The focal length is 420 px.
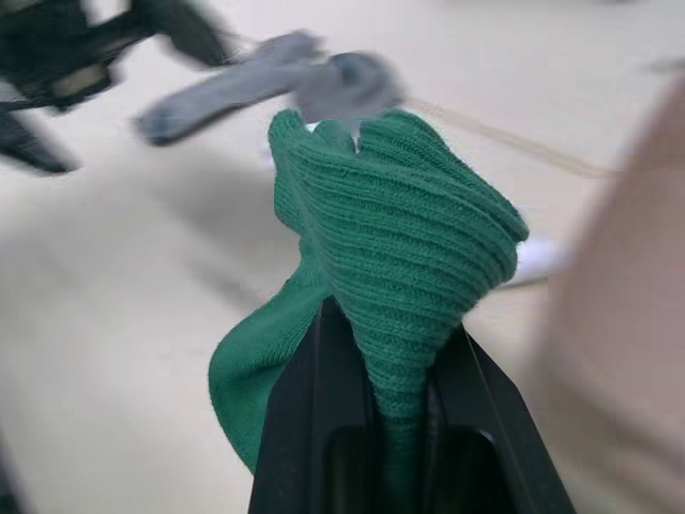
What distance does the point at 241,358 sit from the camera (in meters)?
0.102

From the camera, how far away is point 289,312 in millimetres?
109

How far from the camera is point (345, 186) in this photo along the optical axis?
64 mm

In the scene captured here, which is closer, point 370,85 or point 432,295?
point 432,295

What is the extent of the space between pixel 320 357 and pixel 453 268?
2.4cm

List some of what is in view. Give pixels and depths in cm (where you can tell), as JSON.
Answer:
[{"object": "grey socks", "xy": [269, 80]}, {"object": "green socks", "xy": [387, 269], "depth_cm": 6.2}]

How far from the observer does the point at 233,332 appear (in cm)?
11.3

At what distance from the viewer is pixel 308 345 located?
71 mm

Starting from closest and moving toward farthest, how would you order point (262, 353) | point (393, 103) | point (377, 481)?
point (377, 481) < point (262, 353) < point (393, 103)

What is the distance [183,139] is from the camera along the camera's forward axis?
0.424 meters

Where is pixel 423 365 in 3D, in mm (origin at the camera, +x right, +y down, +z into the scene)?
(12, 17, 62)

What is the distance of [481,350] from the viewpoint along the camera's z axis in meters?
0.070

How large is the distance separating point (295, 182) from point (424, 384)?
0.128 ft

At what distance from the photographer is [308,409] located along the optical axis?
0.193 ft

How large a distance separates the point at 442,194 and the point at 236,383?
0.070m

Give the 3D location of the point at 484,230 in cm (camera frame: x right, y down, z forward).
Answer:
(2.1, -0.4, 6.3)
